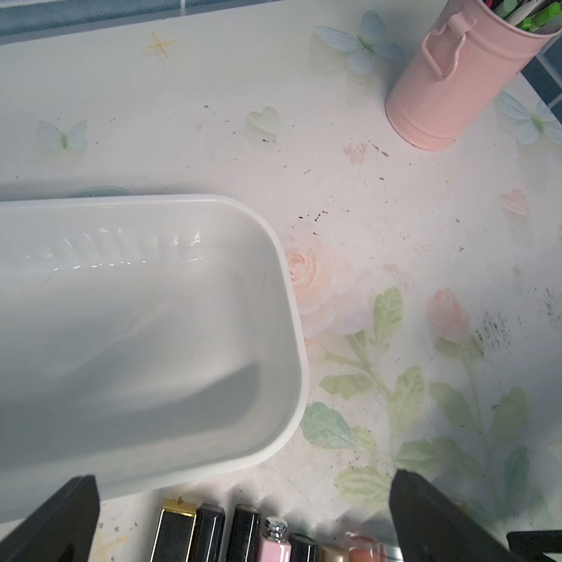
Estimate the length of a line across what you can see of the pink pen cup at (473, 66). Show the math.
Actual size ≈ 8.3 cm
Edge pixels: (433, 26), (499, 92)
Apparent size = √((499 − 433)² + (92 − 26)²) = 93 px
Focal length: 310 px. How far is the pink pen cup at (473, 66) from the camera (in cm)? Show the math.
Depth = focal length × actual size ÷ apparent size = 310 × 8.3 ÷ 93 = 27.7 cm
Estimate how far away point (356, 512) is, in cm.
23.5
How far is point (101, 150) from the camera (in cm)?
28.7
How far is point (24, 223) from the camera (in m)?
0.20
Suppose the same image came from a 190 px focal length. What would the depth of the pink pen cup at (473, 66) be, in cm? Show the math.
Depth = focal length × actual size ÷ apparent size = 190 × 8.3 ÷ 93 = 17.0 cm
